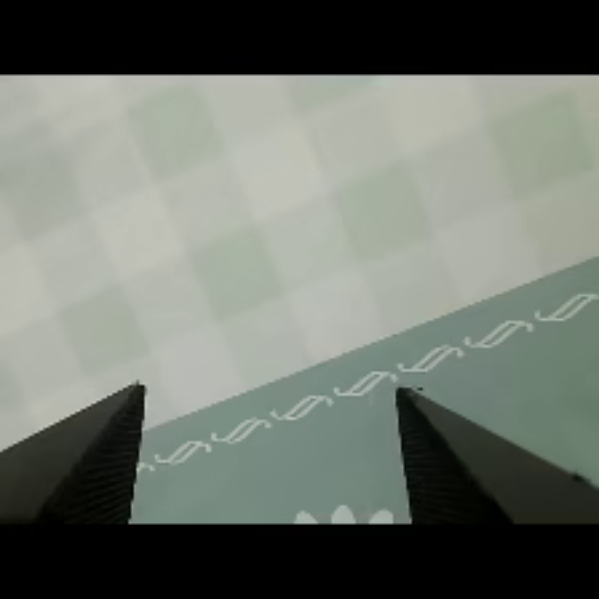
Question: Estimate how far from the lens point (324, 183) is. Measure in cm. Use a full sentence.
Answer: Measured from the camera, point (324, 183) is 31.8 cm away.

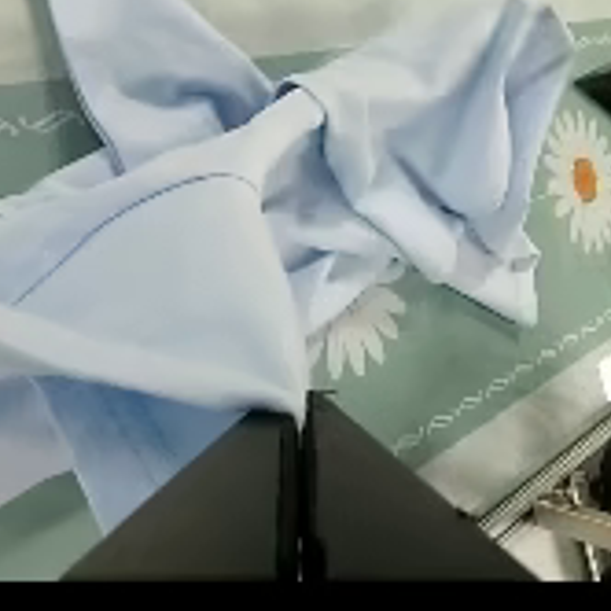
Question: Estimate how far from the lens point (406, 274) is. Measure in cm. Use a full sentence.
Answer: Measured from the camera, point (406, 274) is 56.3 cm away.

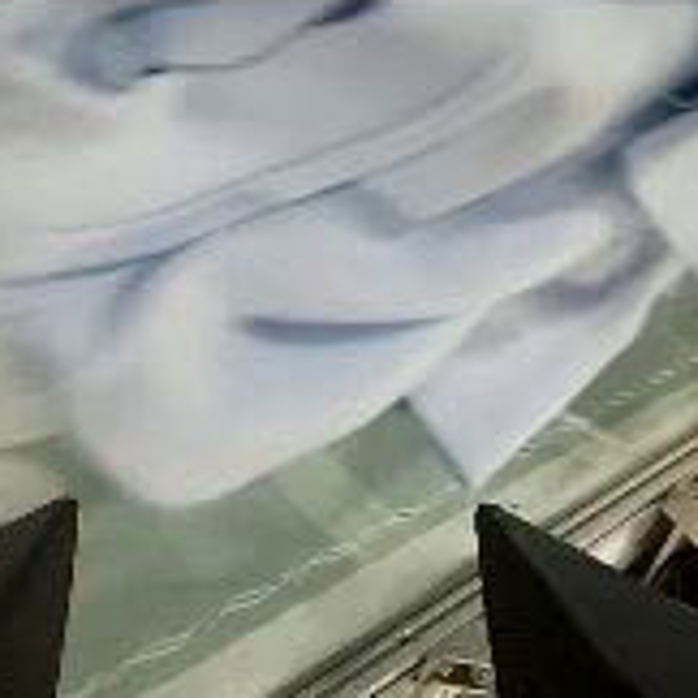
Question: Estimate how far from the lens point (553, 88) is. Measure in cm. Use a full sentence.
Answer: Measured from the camera, point (553, 88) is 28.0 cm away.

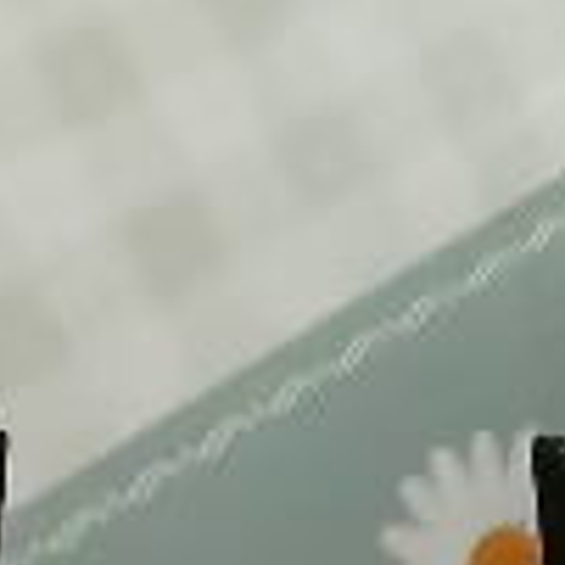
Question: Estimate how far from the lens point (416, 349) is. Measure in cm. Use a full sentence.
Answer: Measured from the camera, point (416, 349) is 58.7 cm away.

